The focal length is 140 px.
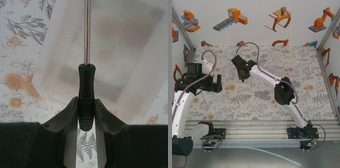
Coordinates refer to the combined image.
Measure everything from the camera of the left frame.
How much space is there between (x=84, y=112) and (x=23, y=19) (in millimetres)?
164

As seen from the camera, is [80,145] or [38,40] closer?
[38,40]

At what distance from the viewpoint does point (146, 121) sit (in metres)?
0.226

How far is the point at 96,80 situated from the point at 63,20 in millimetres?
99

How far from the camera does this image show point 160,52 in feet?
0.620

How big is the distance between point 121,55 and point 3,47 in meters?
0.182

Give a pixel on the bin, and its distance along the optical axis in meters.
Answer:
[126, 38], 0.189 meters

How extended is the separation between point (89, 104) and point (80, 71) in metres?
0.033

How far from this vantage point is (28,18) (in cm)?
20.0

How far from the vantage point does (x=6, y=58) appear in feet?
0.733

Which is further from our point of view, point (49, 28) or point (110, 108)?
point (110, 108)

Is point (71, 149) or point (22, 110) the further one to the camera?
point (22, 110)

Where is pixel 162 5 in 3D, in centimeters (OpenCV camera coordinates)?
(10.1, -10.0, 17.1)

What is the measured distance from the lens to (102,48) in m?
0.197

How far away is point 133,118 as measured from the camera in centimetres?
22.7

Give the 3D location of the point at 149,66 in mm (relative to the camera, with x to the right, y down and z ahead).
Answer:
(95, -25, 197)

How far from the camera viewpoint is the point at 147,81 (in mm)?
204

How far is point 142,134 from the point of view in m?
0.032
